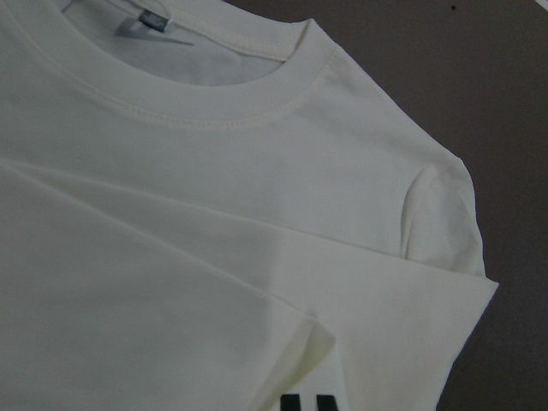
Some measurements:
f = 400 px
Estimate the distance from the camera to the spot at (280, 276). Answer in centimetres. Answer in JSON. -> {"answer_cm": 21.1}
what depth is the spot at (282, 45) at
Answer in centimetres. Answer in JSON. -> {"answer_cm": 24.3}
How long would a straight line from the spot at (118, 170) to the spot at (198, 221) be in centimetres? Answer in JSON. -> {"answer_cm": 4.5}
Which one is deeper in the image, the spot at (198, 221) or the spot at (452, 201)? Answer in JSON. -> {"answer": "spot at (452, 201)"}
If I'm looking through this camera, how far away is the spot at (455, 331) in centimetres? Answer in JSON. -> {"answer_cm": 22.8}
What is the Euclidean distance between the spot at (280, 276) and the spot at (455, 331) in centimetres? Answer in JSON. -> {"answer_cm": 10.9}
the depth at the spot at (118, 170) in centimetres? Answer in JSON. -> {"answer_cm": 19.0}
